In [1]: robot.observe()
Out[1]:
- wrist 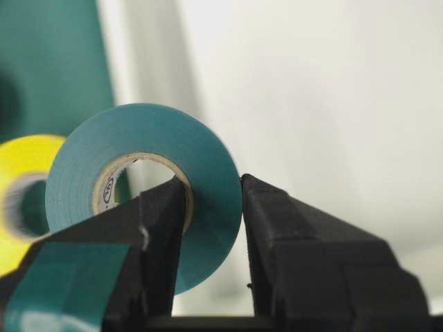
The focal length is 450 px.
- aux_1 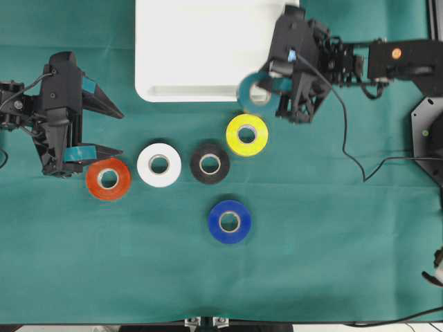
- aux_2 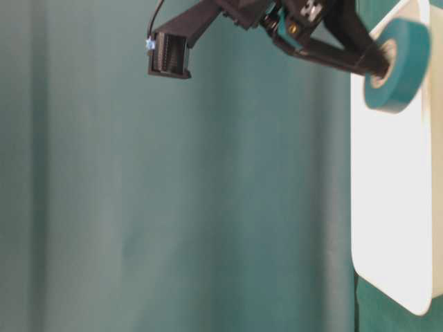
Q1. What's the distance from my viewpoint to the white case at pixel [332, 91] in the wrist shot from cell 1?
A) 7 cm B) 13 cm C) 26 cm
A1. C)

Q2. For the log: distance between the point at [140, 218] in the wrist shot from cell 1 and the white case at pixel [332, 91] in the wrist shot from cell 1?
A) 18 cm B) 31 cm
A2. A)

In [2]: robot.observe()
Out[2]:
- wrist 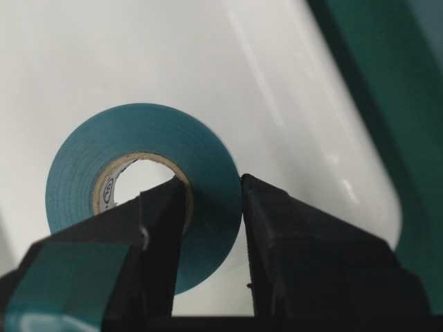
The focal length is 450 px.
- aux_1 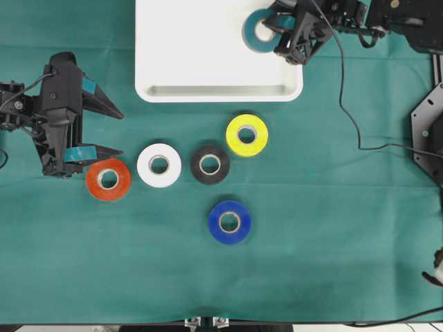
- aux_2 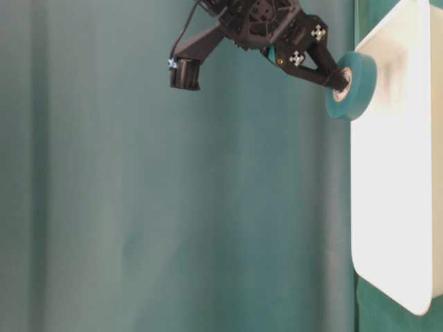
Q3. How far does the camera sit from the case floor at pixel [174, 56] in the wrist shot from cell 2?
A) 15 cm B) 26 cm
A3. B)

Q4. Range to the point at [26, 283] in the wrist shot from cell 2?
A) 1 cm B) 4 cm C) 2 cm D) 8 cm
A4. D)

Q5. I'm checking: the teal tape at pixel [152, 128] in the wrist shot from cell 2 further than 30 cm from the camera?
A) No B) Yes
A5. A)

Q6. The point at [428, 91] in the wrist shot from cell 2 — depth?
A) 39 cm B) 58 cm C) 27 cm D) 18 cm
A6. C)

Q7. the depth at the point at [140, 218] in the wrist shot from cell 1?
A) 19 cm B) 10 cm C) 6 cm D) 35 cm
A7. B)

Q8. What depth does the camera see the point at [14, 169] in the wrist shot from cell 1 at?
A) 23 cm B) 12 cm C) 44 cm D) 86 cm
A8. A)

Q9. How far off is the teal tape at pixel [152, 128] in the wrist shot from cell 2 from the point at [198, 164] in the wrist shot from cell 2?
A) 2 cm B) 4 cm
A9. A)

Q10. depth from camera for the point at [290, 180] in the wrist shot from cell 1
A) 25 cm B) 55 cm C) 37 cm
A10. A)

